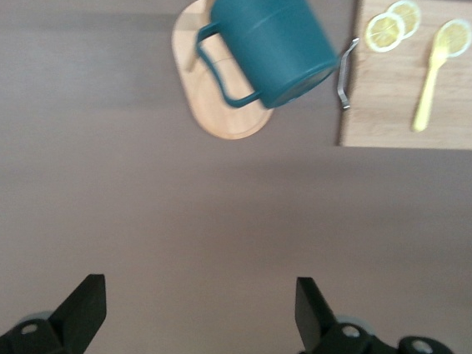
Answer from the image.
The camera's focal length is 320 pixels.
Question: What translation, sideways and vertical only, points the jaws at the teal cup?
A. right 4.2 centimetres; up 17.4 centimetres
B. left 4.2 centimetres; up 17.4 centimetres
C. right 4.2 centimetres; down 17.4 centimetres
D. left 4.2 centimetres; down 17.4 centimetres
Answer: A.

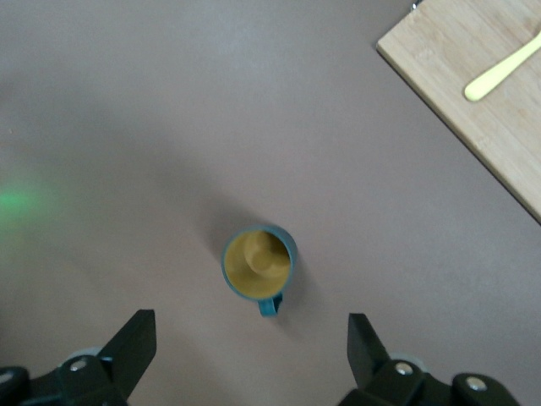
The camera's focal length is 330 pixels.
Question: What translation, sideways and vertical only, points the jaws at the handle seen at column 479, row 86?
A. right 26.3 centimetres; down 18.8 centimetres
B. left 26.3 centimetres; up 18.8 centimetres
C. left 26.3 centimetres; down 18.8 centimetres
D. right 26.3 centimetres; up 18.8 centimetres
Answer: D.

